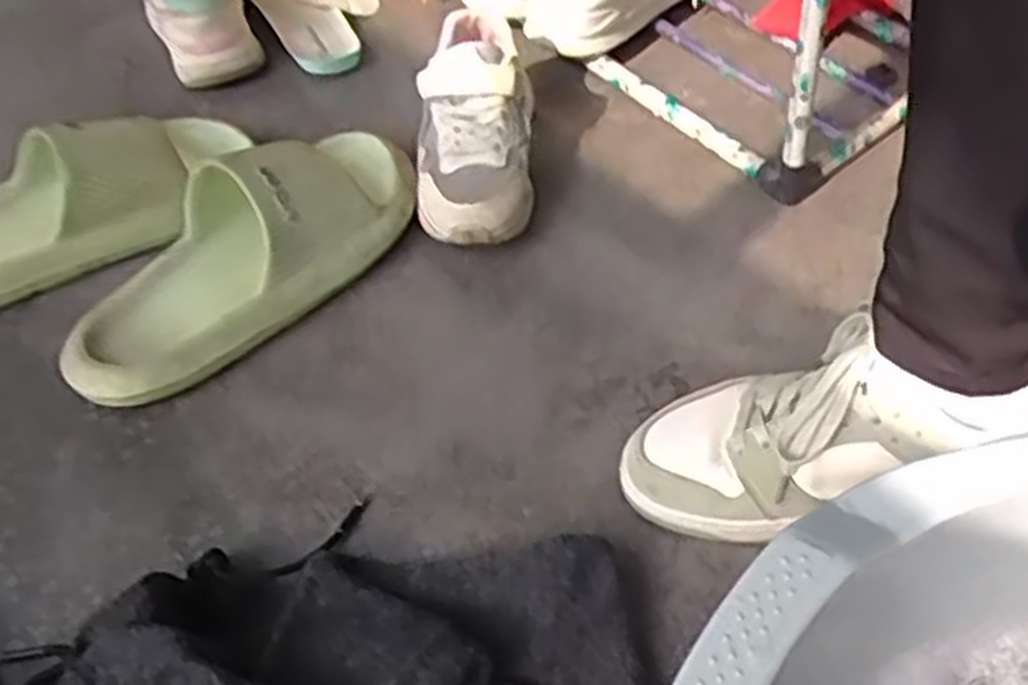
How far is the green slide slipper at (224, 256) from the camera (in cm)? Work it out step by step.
Opposite edges: (62, 378), (397, 146)
Actual size across the line of sight ~ 26.5 cm
Apparent size = sqrt((397 - 62)**2 + (378 - 146)**2) = 407 px
Focal length ~ 970 px
Depth = focal length * actual size / apparent size = 970 * 26.5 / 407 = 63.2 cm
